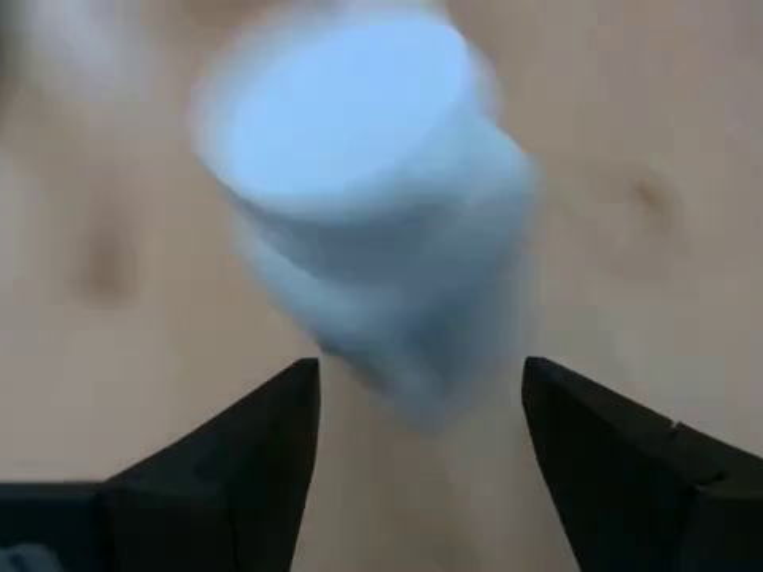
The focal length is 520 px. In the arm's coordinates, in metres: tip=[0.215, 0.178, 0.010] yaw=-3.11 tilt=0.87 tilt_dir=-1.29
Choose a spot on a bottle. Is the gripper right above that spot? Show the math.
Bottle: pixel (369, 189)
Where the gripper would land: (421, 375)
Offset right in the image: about 0.003 m
Offset up in the image: about 0.010 m
Image right, in the arm's axes = (cos(yaw), sin(yaw)) = (cos(-3.11), sin(-3.11)) = (-1.000, -0.032)
Image up, in the arm's axes = (-sin(yaw), cos(yaw)) = (0.032, -1.000)
Move = offset right * image right + offset up * image up = 0.003 * (-1.000, -0.032) + 0.010 * (0.032, -1.000) = (-0.003, -0.010) m
New position = tip + move = (0.215, 0.178) + (-0.003, -0.010) = (0.212, 0.168) m
Length of the move = sqrt((-0.003)^2 + (-0.010)^2) = 0.010 m
Lined up (within 0.02 m)? 0.010 < 0.02, so yes
